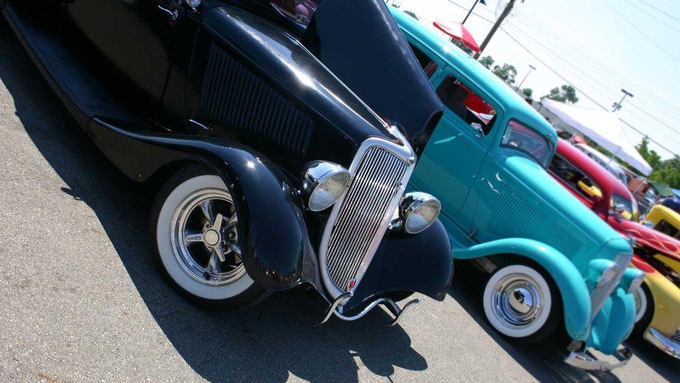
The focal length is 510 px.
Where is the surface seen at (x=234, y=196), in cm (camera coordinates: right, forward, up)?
(-51, 247, -2)

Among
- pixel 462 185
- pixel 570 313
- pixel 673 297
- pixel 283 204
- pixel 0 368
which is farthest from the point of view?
pixel 673 297

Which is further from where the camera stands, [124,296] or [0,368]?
[124,296]

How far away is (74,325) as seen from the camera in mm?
2258

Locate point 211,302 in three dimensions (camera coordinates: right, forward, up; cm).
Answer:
(-69, 272, -59)

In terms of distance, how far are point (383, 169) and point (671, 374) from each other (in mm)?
6308

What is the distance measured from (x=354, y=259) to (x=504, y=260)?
2704 mm

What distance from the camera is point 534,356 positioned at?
4.95 metres

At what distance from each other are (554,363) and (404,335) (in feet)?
7.16

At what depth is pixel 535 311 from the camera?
473cm

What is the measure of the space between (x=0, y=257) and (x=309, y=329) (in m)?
1.72

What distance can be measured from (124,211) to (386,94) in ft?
6.35

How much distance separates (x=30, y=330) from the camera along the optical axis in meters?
2.11

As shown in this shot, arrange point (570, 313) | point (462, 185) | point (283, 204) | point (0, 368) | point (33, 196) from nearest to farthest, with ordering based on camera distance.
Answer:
point (0, 368) → point (283, 204) → point (33, 196) → point (570, 313) → point (462, 185)

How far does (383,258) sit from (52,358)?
6.27 ft

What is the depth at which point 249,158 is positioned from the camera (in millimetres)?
2629

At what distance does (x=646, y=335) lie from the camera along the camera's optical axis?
680 cm

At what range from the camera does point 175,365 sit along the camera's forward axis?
91.9 inches

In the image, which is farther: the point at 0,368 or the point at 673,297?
the point at 673,297

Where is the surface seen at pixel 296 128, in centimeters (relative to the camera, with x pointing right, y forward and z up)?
(-26, 304, 38)

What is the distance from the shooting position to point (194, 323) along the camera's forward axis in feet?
8.72

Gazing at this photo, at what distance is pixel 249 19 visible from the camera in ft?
11.2
